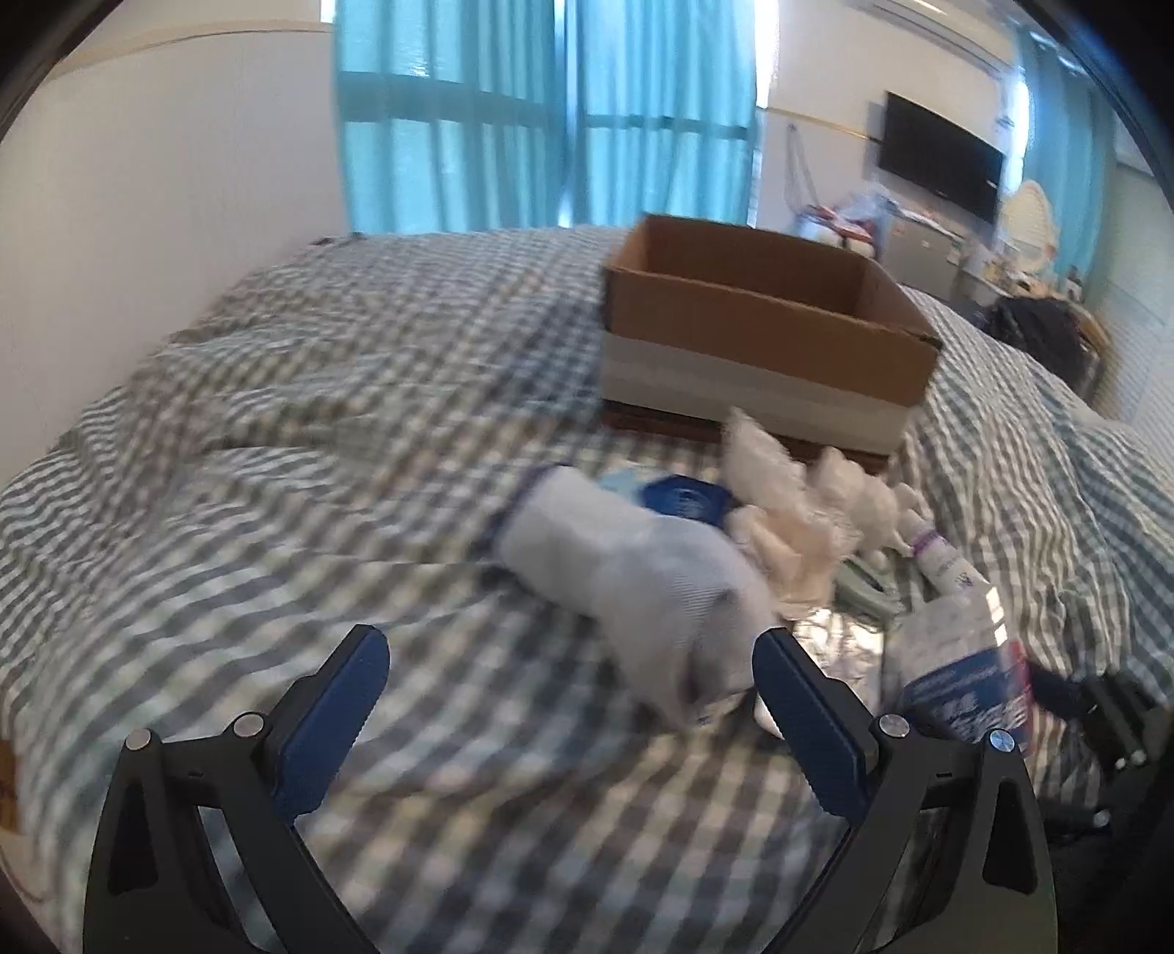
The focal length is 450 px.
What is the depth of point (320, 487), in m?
0.242
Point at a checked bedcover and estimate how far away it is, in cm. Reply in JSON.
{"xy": [294, 441], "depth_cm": 28.4}
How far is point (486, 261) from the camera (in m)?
0.526
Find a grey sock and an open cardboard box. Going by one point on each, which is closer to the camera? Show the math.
Grey sock: pixel (624, 573), depth ≈ 14.1 cm
Open cardboard box: pixel (764, 323), depth ≈ 21.8 cm
Compare the depths: 14.1 < 21.8
Closer: grey sock
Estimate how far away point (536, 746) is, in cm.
13.9
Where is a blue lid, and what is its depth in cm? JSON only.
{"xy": [683, 496], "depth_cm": 22.2}
